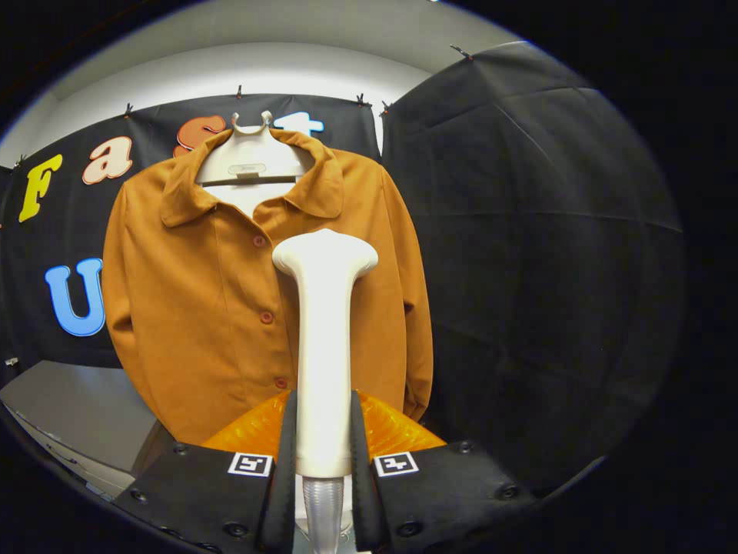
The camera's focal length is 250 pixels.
Find the distance between the rust-brown buttoned shirt at (197, 308) and the garment steamer at (324, 338).
A. 47.3cm
B. 11.4cm
C. 29.4cm
D. 18.3cm
Answer: D
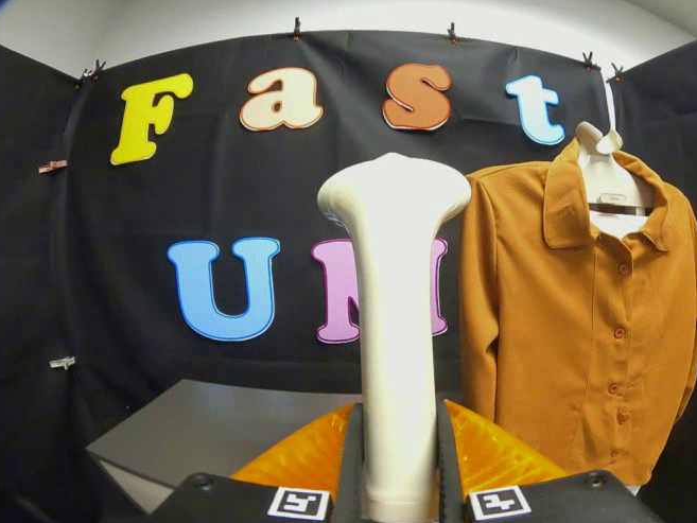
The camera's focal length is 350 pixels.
Find the distance between the grey counter at (194, 432) and the shirt at (580, 330).
A. 55.0cm
B. 34.7cm
Answer: A
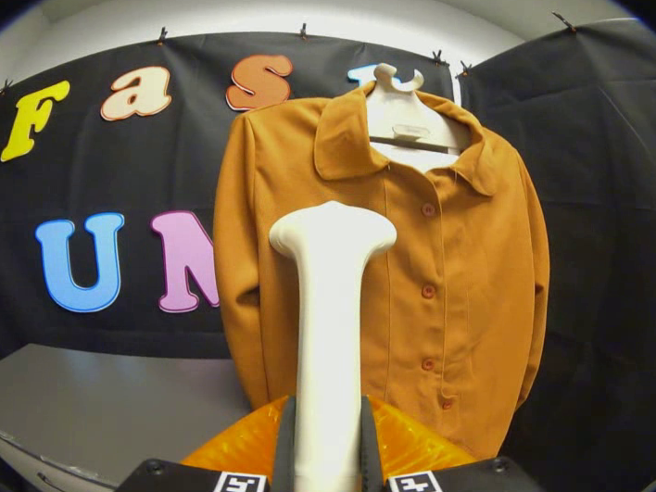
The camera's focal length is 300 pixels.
Find the distance between the garment steamer at (329, 334) and the orange-brown buttoned shirt at (463, 279).
A. 12.7cm
B. 24.7cm
Answer: B
